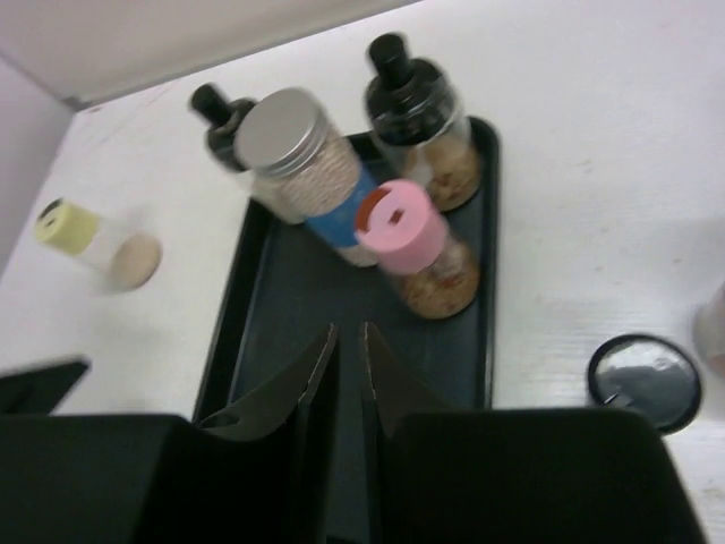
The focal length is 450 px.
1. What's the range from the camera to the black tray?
Depth: 406 mm.
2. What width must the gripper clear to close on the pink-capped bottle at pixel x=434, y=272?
Just about 46 mm.
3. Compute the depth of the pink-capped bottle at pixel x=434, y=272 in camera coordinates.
It's 280 mm away.
